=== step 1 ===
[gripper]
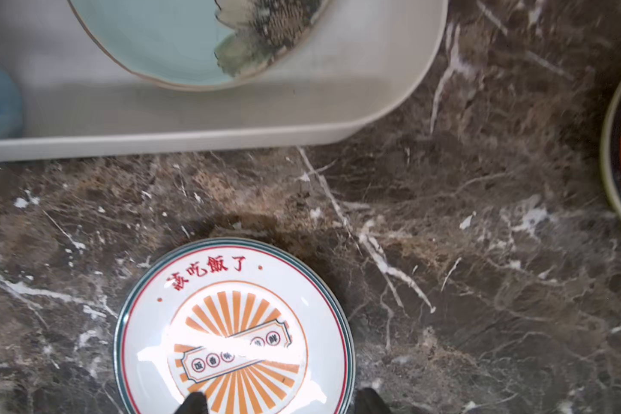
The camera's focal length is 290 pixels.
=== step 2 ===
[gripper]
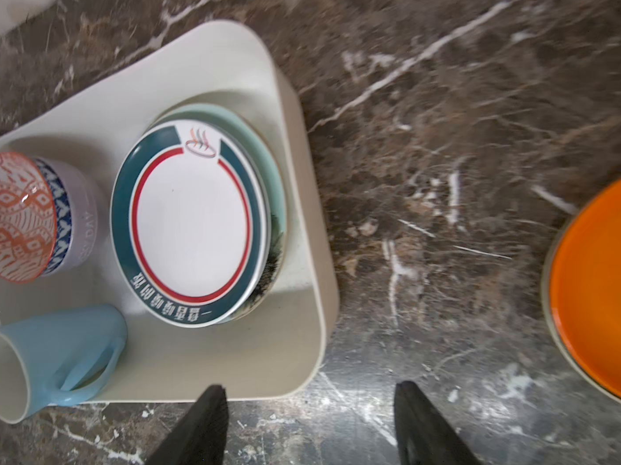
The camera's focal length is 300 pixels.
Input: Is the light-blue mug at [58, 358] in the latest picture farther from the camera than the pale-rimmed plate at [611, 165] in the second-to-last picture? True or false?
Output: True
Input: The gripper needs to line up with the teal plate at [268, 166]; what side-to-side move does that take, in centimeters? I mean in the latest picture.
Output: Left by 3.3 cm
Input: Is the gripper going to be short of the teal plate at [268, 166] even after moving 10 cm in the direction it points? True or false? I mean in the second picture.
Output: True
